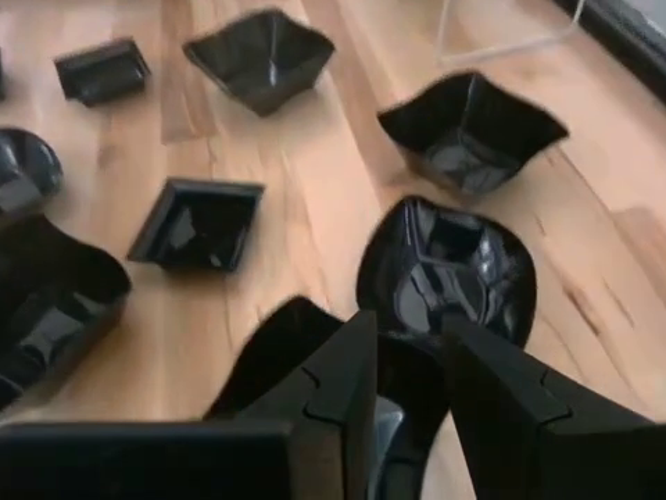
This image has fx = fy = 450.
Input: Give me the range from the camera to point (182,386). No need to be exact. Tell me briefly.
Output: Point (182,386) has a depth from the camera of 9 in.
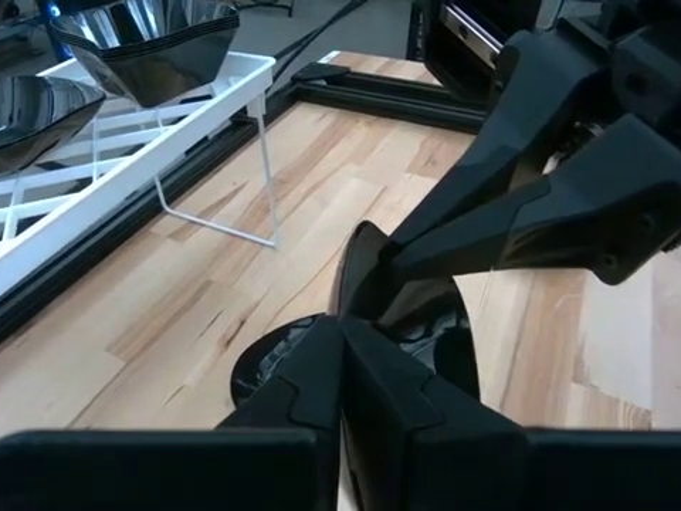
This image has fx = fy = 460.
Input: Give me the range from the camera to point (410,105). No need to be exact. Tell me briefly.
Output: Point (410,105) has a depth from the camera of 22 in.
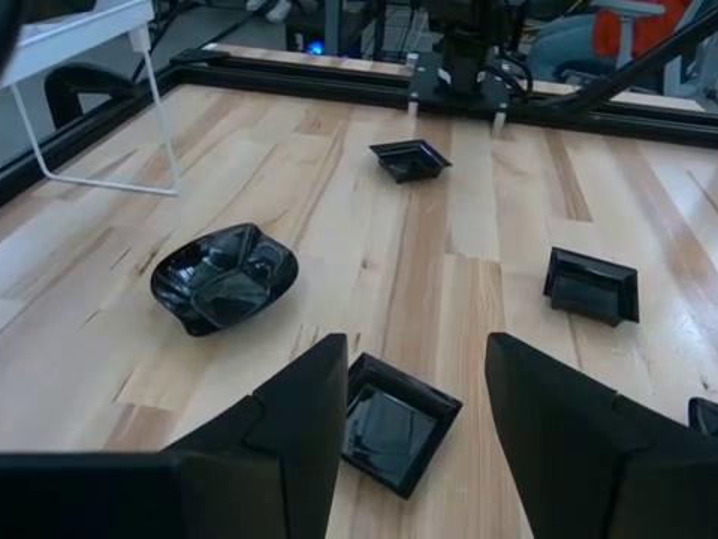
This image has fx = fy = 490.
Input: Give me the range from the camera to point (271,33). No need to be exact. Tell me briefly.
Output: Point (271,33) has a depth from the camera of 131 in.
